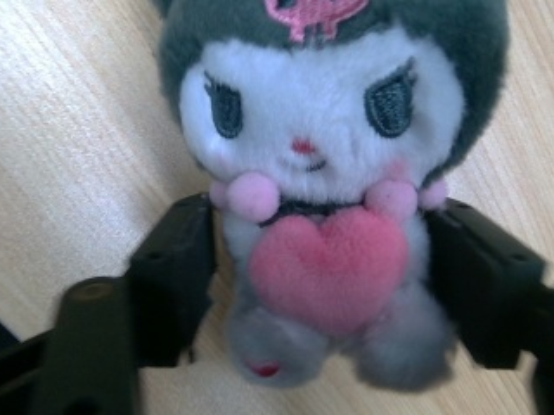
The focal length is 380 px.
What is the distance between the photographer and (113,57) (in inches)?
4.14

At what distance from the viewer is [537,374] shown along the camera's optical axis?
6.4cm

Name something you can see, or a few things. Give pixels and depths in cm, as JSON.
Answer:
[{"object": "small plush toy", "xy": [326, 130], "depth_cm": 6.5}]

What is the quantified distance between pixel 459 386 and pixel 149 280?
13.8cm

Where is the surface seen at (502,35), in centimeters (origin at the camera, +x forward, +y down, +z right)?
(6.2, -2.9, 3.8)

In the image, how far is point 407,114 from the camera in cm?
6.5

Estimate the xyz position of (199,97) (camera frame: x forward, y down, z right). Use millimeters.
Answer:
(67, -20, -14)

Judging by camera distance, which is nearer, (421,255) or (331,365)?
(421,255)

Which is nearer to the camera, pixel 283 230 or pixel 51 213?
pixel 283 230

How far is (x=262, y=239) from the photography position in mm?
72

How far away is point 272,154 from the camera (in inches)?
2.69

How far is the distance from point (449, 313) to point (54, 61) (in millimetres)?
118

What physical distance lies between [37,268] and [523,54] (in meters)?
0.170

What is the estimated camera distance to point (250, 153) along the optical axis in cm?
6.9

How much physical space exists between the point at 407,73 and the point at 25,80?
100 mm

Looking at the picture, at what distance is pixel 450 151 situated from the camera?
69 mm

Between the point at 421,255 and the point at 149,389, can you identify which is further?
the point at 149,389

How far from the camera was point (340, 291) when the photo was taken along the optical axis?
0.068 metres
